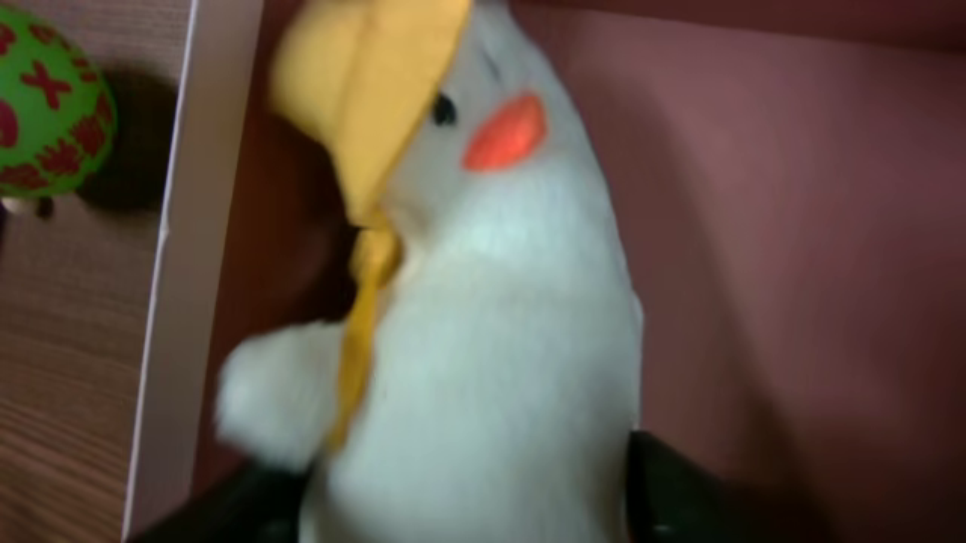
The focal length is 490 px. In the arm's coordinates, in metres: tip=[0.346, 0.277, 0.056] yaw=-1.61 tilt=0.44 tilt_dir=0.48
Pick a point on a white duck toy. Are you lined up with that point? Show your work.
White duck toy: pixel (455, 400)
Going straight down, the gripper lands at: (477, 449)
Gap right in the picture ≈ 0.000 m
Gap up in the picture ≈ 0.015 m
Picture right, in the arm's axes = (cos(yaw), sin(yaw)) = (cos(-1.61), sin(-1.61)) = (-0.039, -0.999)
Picture up, in the arm's axes = (-sin(yaw), cos(yaw)) = (0.999, -0.039)
Move = gap right × picture right + gap up × picture up = 0.000 × (-0.039, -0.999) + 0.015 × (0.999, -0.039) = (0.015, -0.001) m
Target = tip + move = (0.346, 0.277) + (0.015, -0.001) = (0.361, 0.276) m
Distance to move = √(0.015² + (-0.001)²) = 0.015 m
Lined up (within 0.02 m)? 0.015 < 0.02, so yes
